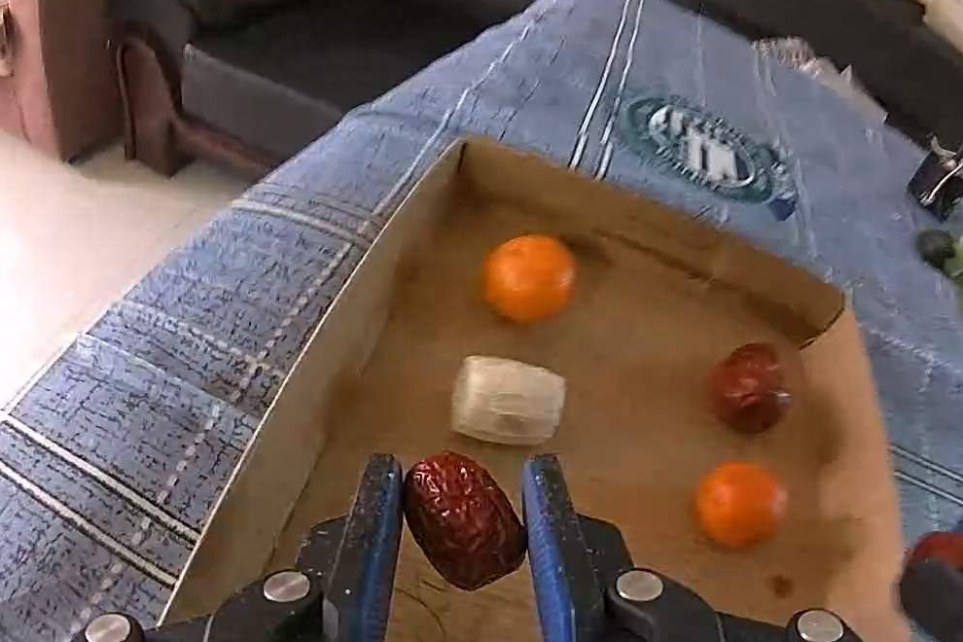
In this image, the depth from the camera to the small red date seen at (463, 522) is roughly 10.9 cm.
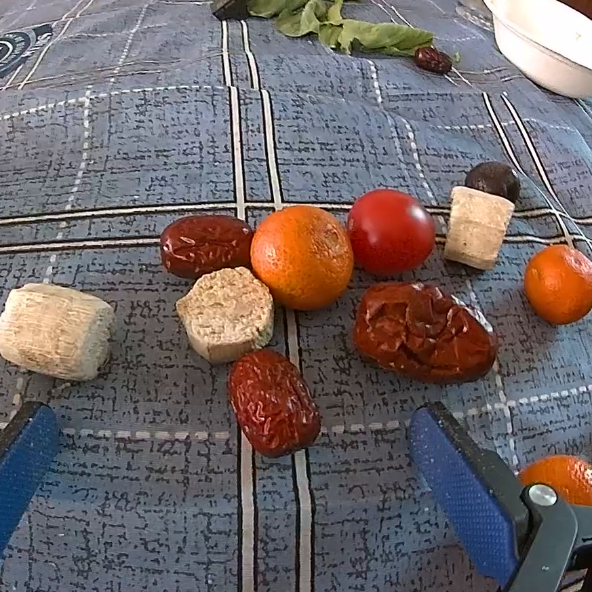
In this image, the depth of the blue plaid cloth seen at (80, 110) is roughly 18.1 cm.
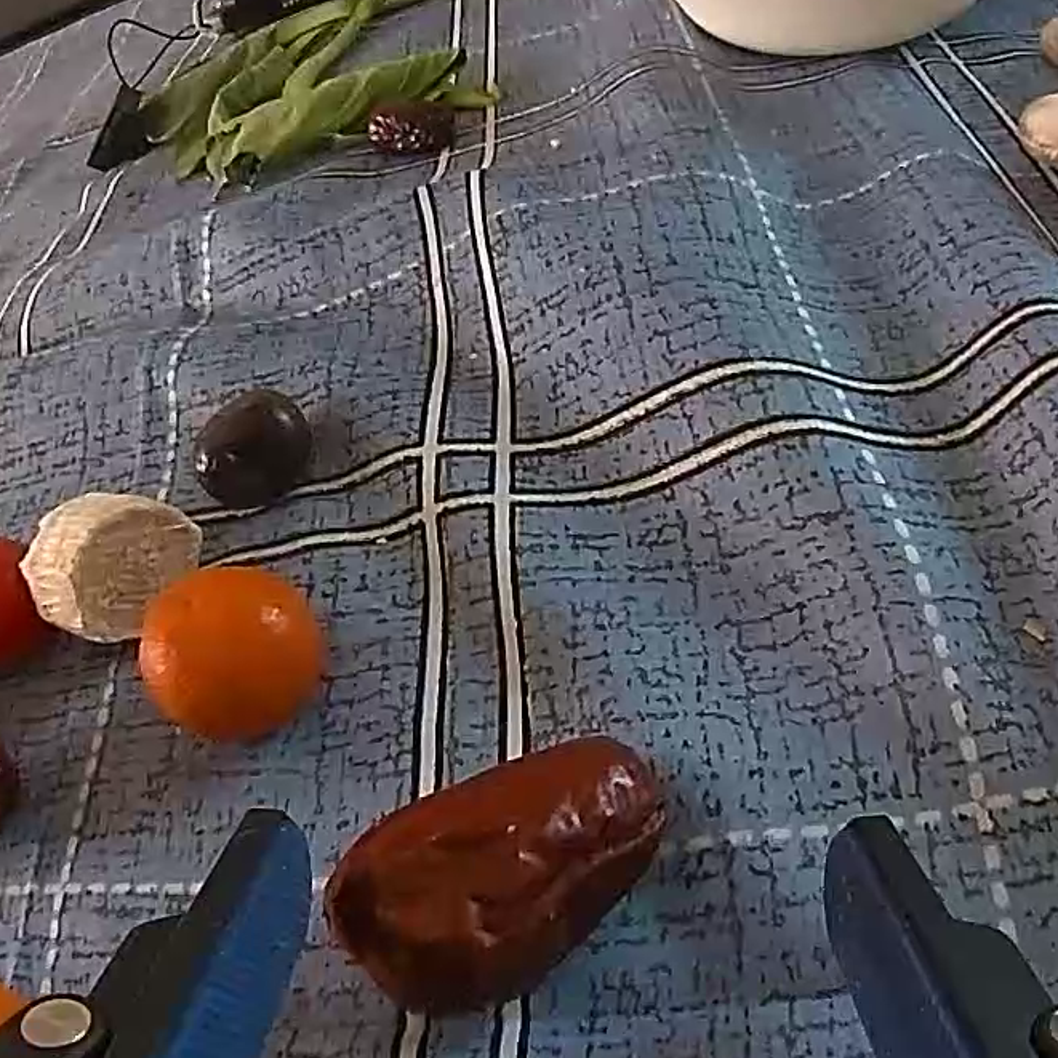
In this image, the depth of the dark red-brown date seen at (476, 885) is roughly 11.9 cm.
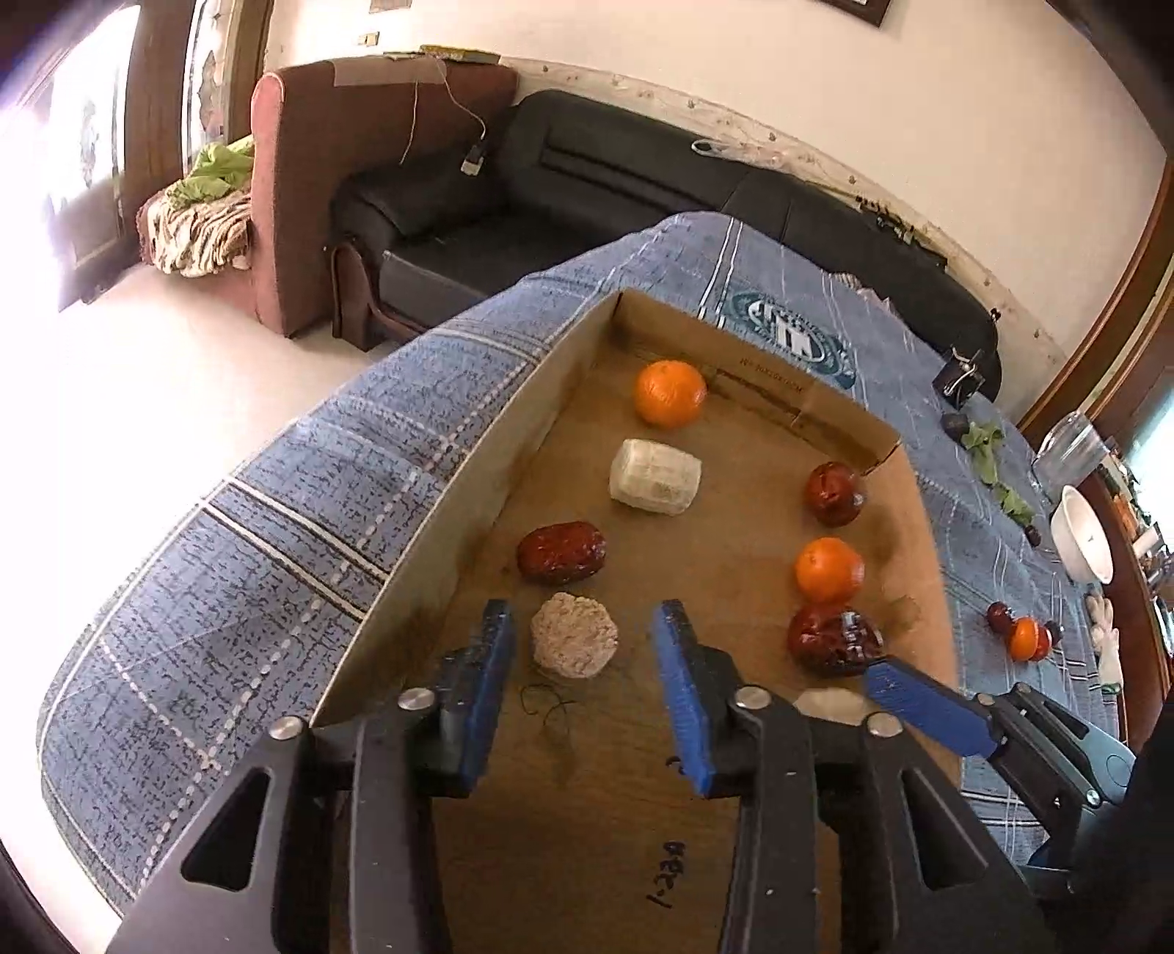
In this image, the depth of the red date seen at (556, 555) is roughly 14.4 cm.
